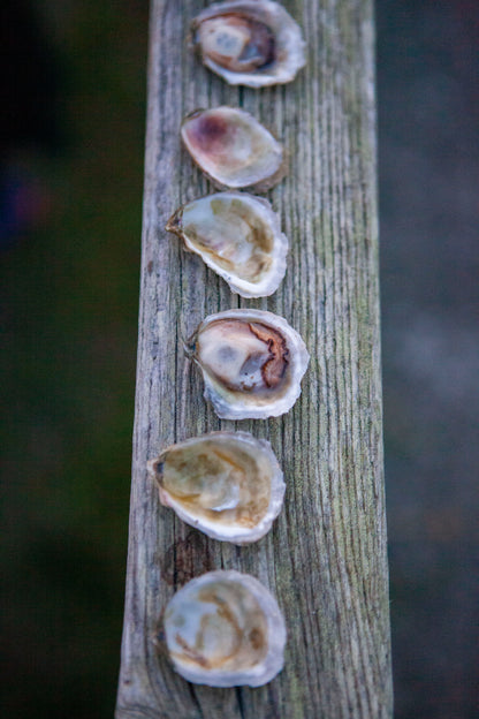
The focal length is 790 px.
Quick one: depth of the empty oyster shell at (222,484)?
0.305m or so.

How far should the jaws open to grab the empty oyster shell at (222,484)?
roughly 0.040m

